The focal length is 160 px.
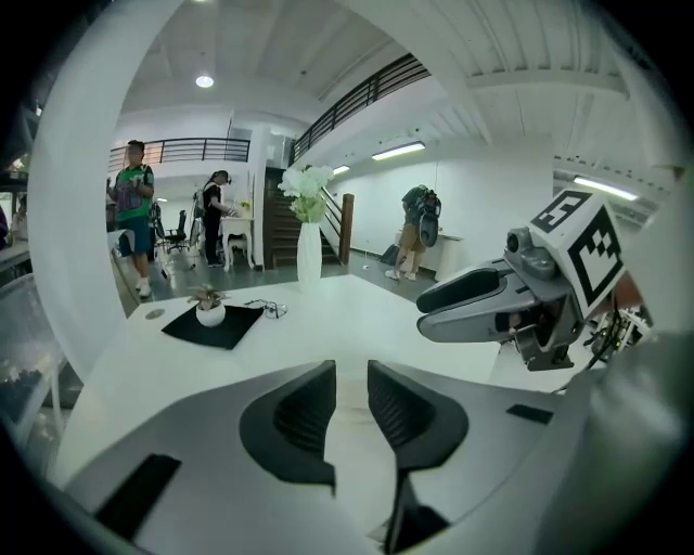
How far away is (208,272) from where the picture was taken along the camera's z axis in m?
2.015

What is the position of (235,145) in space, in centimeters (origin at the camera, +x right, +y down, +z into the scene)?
(-360.2, -428.2, 375.3)

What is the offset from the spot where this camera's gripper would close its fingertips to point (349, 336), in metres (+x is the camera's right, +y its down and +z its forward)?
(-0.006, 0.063, 0.212)

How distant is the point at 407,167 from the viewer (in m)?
2.896

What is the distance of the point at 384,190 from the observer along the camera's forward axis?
339.9 centimetres

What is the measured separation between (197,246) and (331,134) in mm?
3867

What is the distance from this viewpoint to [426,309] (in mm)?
179

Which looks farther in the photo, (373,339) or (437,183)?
(437,183)

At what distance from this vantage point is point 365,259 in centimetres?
360.4

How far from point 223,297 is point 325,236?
3250mm

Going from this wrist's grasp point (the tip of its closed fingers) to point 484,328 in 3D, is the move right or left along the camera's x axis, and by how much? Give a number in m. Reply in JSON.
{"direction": "right", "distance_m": 0.097}

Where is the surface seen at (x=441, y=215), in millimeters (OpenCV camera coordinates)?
(1642, -1138, 2565)

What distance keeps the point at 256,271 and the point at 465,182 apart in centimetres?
361.6

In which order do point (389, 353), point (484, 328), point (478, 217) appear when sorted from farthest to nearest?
1. point (478, 217)
2. point (389, 353)
3. point (484, 328)

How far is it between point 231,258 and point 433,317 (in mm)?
3019

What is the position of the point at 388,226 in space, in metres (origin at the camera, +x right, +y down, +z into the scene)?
(0.884, -1.184, 3.474)

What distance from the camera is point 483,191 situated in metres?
1.957

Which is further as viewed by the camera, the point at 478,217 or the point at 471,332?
the point at 478,217

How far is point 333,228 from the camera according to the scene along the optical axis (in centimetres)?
320.5

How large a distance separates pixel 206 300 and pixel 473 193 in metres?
3.241

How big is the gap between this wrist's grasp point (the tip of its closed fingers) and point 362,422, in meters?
0.129

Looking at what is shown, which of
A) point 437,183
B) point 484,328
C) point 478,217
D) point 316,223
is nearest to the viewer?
point 484,328

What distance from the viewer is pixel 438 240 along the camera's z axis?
8.490ft

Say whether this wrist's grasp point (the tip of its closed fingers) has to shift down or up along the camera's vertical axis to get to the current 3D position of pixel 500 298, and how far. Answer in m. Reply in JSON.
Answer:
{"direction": "up", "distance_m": 0.038}

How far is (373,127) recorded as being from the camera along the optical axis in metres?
2.148

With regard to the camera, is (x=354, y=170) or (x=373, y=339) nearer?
(x=373, y=339)

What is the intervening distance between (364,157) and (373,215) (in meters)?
1.468
